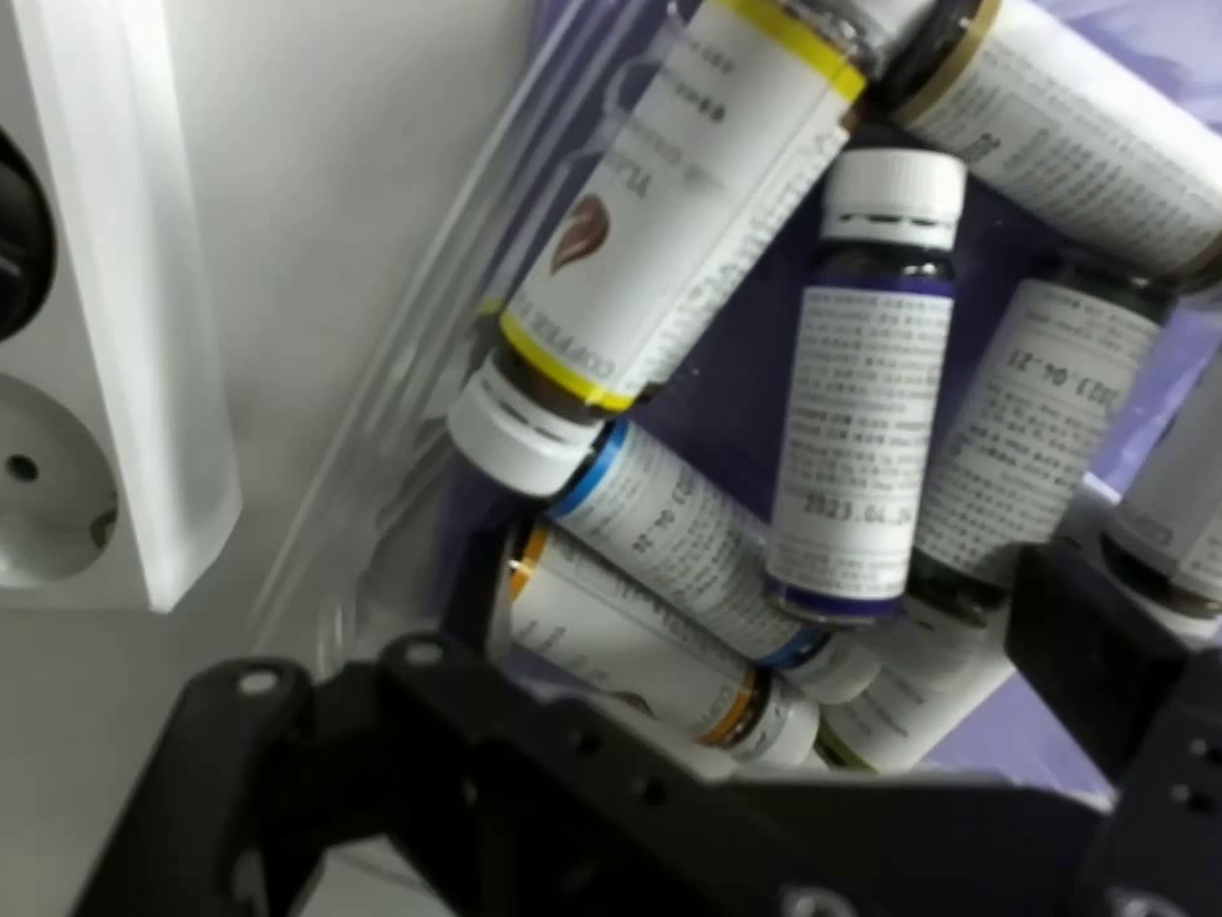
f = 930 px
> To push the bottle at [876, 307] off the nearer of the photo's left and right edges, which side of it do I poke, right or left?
Left.
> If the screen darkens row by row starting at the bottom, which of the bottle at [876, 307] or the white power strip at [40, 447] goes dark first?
The white power strip.
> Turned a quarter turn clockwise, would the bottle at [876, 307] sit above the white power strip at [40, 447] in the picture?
No.
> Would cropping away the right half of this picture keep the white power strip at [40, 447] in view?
Yes.
